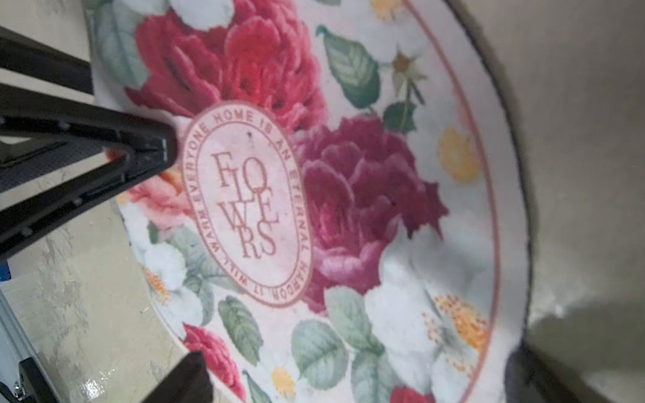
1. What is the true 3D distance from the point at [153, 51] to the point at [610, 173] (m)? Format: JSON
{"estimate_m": 0.150}
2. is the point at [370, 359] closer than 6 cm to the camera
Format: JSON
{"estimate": false}
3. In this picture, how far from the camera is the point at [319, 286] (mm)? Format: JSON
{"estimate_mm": 138}
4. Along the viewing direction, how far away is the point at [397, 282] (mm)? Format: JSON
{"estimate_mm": 117}
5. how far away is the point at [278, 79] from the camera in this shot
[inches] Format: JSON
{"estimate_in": 4.8}
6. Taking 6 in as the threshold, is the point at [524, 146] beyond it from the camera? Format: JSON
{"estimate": false}
